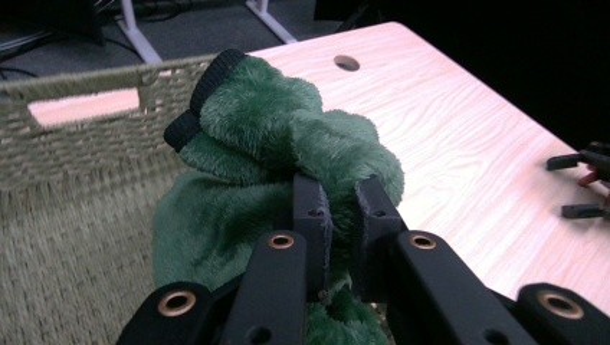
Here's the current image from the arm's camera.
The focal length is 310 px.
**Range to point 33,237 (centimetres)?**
27.1 cm

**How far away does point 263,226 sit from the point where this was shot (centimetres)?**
11.9 cm

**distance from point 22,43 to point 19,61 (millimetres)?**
76 mm

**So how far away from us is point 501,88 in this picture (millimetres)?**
1131 mm

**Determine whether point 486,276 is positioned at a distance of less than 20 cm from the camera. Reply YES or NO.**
NO

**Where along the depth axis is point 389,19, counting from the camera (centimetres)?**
164.7 cm

